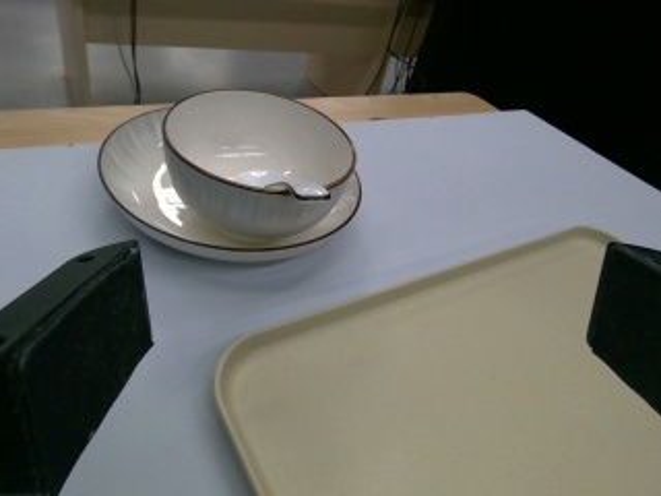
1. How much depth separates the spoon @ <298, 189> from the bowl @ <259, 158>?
~8.0cm.
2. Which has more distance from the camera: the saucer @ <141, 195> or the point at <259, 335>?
The saucer @ <141, 195>.
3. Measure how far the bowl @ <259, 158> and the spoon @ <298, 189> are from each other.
~9.3cm.
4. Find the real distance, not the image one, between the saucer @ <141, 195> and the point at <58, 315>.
~25.6cm.
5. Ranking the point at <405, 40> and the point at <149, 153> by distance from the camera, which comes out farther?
The point at <405, 40>.
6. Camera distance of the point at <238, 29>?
~149.9cm.
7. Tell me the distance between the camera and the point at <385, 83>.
~178.4cm.
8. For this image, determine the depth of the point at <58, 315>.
~6.3cm.
